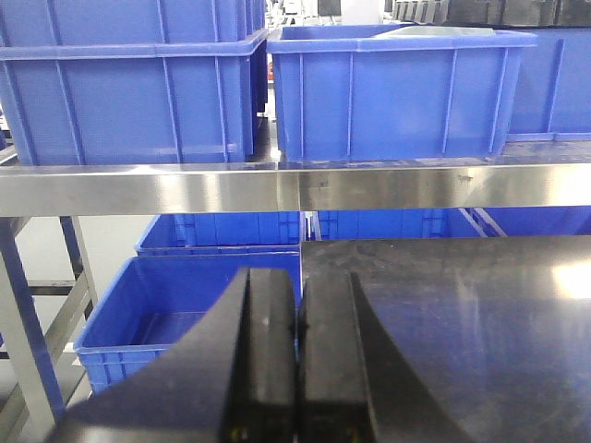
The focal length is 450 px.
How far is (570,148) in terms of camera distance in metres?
0.675

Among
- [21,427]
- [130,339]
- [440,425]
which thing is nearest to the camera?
[440,425]

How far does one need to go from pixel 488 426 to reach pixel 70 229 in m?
1.287

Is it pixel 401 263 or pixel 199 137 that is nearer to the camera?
pixel 401 263

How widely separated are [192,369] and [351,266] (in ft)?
1.669

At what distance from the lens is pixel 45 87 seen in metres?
0.603

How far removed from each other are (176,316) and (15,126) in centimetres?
63.5

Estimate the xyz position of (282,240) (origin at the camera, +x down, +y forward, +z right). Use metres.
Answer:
(0.118, 1.417, -0.008)

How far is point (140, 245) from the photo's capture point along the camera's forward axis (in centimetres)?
113.7

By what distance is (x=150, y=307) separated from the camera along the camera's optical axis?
1.126 m

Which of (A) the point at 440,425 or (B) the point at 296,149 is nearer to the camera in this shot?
(A) the point at 440,425

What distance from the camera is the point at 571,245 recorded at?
0.597 m

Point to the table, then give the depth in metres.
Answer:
(462, 314), 0.474 metres

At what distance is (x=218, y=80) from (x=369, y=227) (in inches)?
31.40

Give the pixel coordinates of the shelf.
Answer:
(295, 189)

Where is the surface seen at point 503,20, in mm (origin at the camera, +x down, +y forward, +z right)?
(-272, 689, 327)

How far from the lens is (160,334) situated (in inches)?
41.88

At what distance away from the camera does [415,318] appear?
47.0cm

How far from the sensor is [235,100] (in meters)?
0.612
